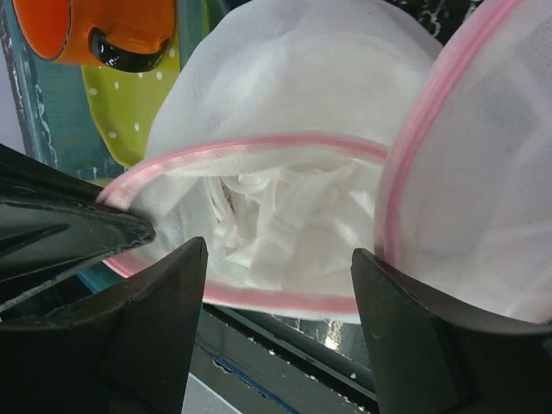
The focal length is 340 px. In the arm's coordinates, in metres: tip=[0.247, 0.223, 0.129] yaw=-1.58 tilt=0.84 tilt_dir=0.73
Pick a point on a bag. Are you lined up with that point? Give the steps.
Bag: at (464, 211)
Spot straight below the gripper: (302, 240)
Error right in the picture: about 0.067 m
Error up in the picture: about 0.024 m
Picture right, in the arm's axes = (cos(yaw), sin(yaw)) = (cos(-1.58), sin(-1.58)) = (-0.009, -1.000)
Picture up, in the arm's axes = (-sin(yaw), cos(yaw)) = (1.000, -0.009)
Move = error right * picture right + error up * picture up = 0.067 * (-0.009, -1.000) + 0.024 * (1.000, -0.009) = (0.023, -0.067) m
Target = tip + move = (0.247, 0.223) + (0.023, -0.067) = (0.270, 0.156) m
Distance to move = sqrt(0.023^2 + (-0.067)^2) = 0.071 m
Lined up (within 0.02 m)? 0.071 >= 0.02, so no
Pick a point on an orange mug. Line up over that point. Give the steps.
Orange mug: at (125, 34)
Spot straight below the gripper: (302, 240)
Error right in the picture: about -0.160 m
Error up in the picture: about 0.115 m
Picture right, in the arm's axes = (cos(yaw), sin(yaw)) = (cos(-1.58), sin(-1.58)) = (-0.009, -1.000)
Picture up, in the arm's axes = (-sin(yaw), cos(yaw)) = (1.000, -0.009)
Move = error right * picture right + error up * picture up = -0.160 * (-0.009, -1.000) + 0.115 * (1.000, -0.009) = (0.116, 0.159) m
Target = tip + move = (0.247, 0.223) + (0.116, 0.159) = (0.363, 0.382) m
Distance to move = sqrt(0.116^2 + 0.159^2) = 0.197 m
Lined up already (within 0.02 m)? 0.197 >= 0.02, so no
